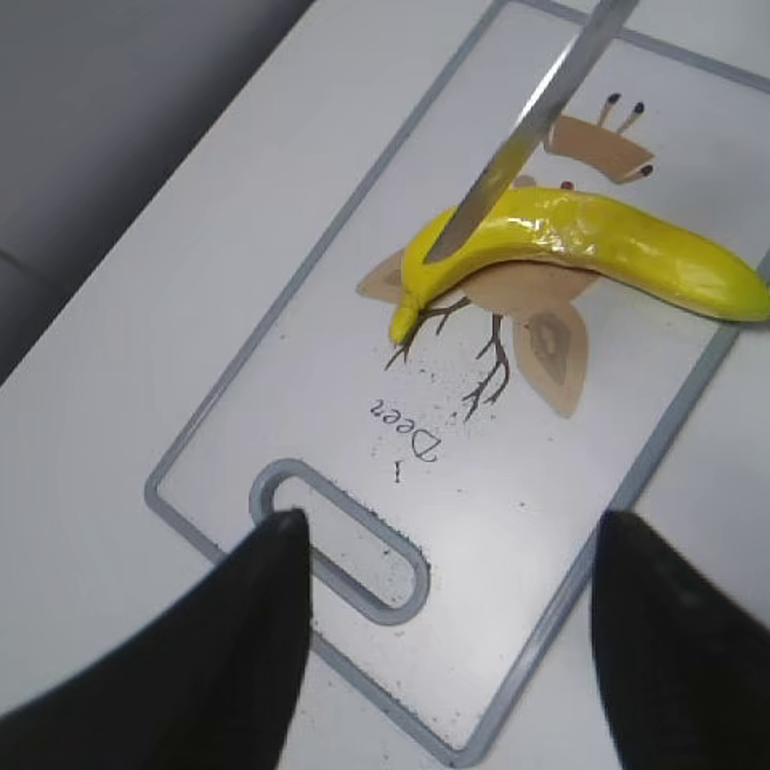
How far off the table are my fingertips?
approximately 26.2 cm
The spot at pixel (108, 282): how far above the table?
approximately 0.0 cm
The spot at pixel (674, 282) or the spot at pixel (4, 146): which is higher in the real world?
the spot at pixel (4, 146)
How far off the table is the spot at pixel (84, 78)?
approximately 5.6 cm
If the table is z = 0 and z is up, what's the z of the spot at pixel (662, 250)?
approximately 3.8 cm
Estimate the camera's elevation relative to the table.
approximately 38.2 cm
